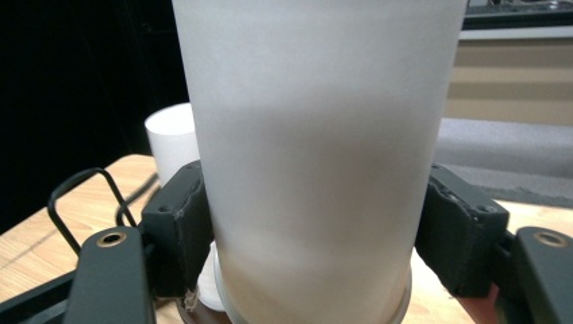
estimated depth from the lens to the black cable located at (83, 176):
296 mm
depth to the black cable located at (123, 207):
249 mm
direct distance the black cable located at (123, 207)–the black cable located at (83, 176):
86 mm
